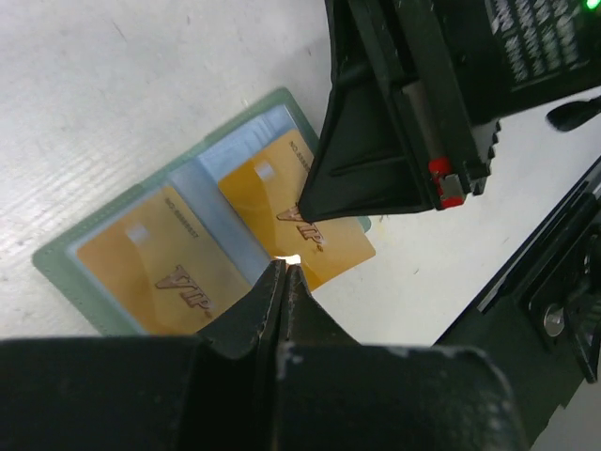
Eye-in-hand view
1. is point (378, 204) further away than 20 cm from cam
No
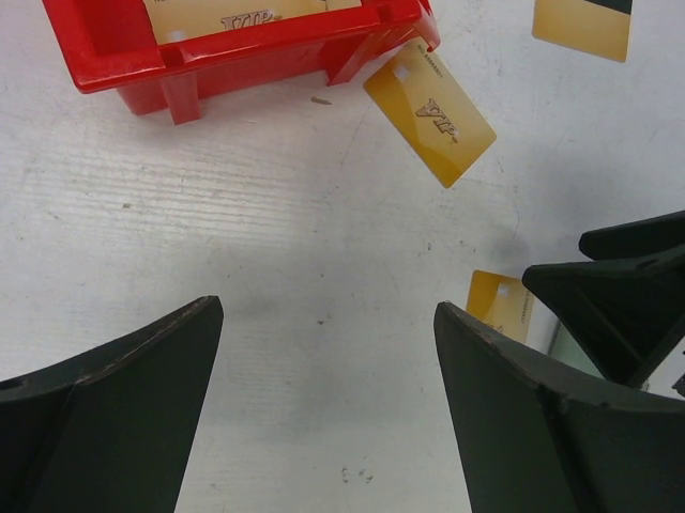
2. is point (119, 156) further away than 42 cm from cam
No
